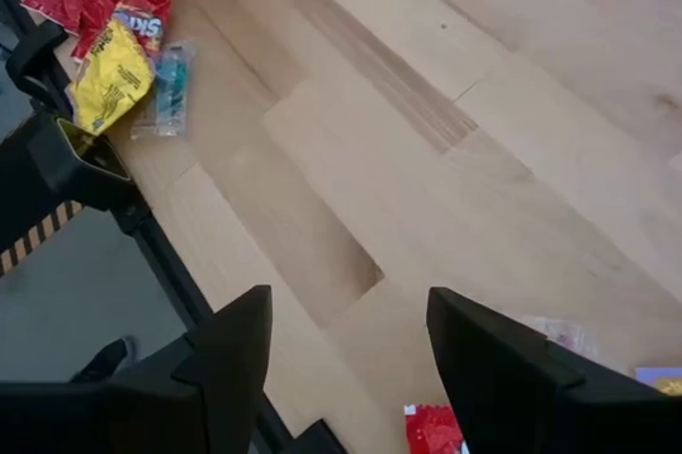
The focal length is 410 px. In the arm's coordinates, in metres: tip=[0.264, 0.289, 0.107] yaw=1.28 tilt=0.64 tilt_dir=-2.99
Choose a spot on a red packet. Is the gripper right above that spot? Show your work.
Red packet: at (431, 422)
Where the gripper would land: (399, 308)
Gap right in the picture ≈ 0.014 m
Gap up in the picture ≈ -0.052 m
Picture right, in the arm's axes = (cos(yaw), sin(yaw)) = (cos(1.28), sin(1.28)) = (0.287, 0.958)
Picture up, in the arm's axes = (-sin(yaw), cos(yaw)) = (-0.958, 0.287)
Move = gap right * picture right + gap up * picture up = 0.014 * (0.287, 0.958) + (-0.052) * (-0.958, 0.287) = (0.054, -0.002) m
Goal = tip + move = (0.264, 0.289) + (0.054, -0.002) = (0.318, 0.287) m
Distance to move = sqrt(0.054^2 + (-0.002)^2) = 0.054 m
Lined up (within 0.02 m)? 0.054 >= 0.02, so no
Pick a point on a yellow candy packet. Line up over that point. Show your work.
Yellow candy packet: at (113, 81)
Where the gripper would land: (399, 308)
Gap right in the picture ≈ -0.183 m
Gap up in the picture ≈ 0.151 m
Picture right, in the arm's axes = (cos(yaw), sin(yaw)) = (cos(1.28), sin(1.28)) = (0.287, 0.958)
Picture up, in the arm's axes = (-sin(yaw), cos(yaw)) = (-0.958, 0.287)
Move = gap right * picture right + gap up * picture up = -0.183 * (0.287, 0.958) + 0.151 * (-0.958, 0.287) = (-0.197, -0.132) m
Goal = tip + move = (0.264, 0.289) + (-0.197, -0.132) = (0.067, 0.157) m
Distance to move = sqrt((-0.197)^2 + (-0.132)^2) = 0.237 m
Lined up to begin with (within 0.02 m)? 0.237 >= 0.02, so no
